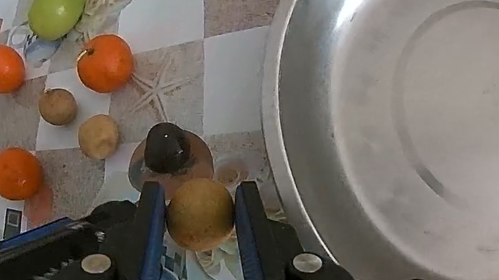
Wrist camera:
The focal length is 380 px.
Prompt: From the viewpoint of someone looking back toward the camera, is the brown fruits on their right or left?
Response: Right

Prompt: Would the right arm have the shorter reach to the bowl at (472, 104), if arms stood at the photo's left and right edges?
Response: Yes

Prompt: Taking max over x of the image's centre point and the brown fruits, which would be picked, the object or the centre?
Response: The centre

